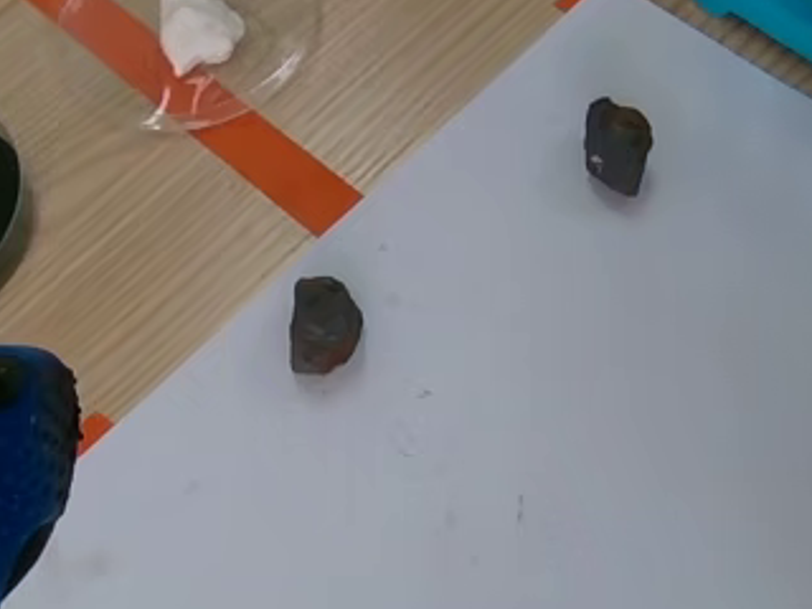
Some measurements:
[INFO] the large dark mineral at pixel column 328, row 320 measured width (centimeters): 2
